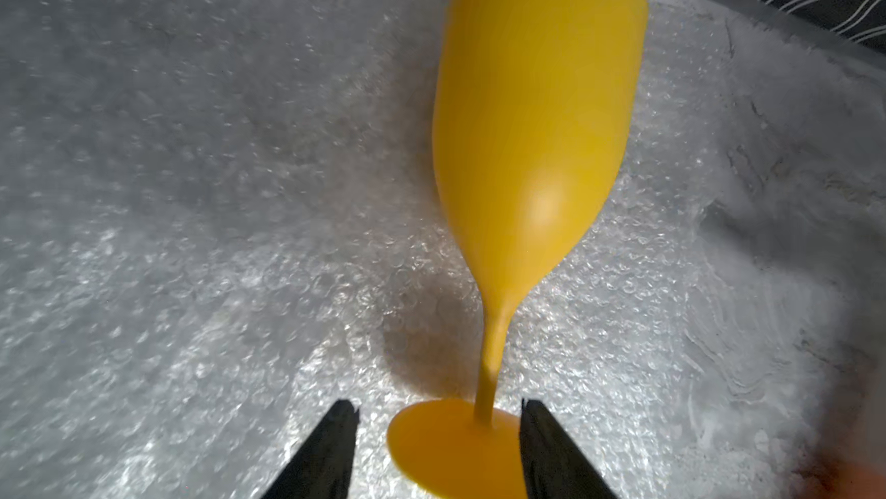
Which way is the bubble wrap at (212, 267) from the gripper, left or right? It's left for the bubble wrap.
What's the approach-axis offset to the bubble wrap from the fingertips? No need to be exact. Roughly 7 centimetres ahead of the tips.
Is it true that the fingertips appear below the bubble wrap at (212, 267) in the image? Yes.
